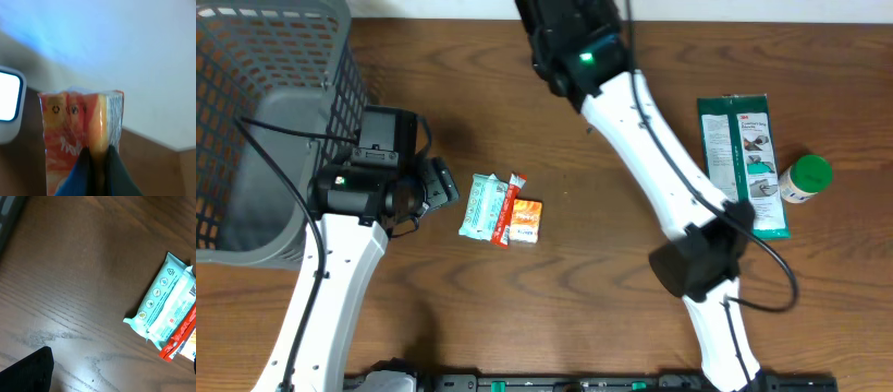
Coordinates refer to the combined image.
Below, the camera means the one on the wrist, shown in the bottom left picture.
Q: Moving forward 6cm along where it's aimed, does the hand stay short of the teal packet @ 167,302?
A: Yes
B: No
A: A
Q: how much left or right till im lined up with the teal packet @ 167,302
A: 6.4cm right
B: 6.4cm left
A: A
